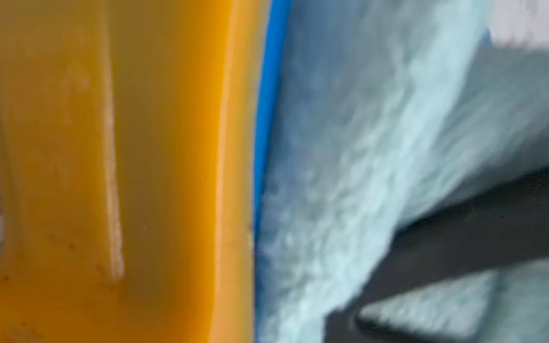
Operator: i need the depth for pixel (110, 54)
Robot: 63 mm
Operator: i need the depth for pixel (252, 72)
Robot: 66 mm
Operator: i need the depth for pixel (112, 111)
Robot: 65 mm
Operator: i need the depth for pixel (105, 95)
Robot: 65 mm
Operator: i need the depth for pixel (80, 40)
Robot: 64 mm
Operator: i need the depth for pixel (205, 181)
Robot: 65 mm
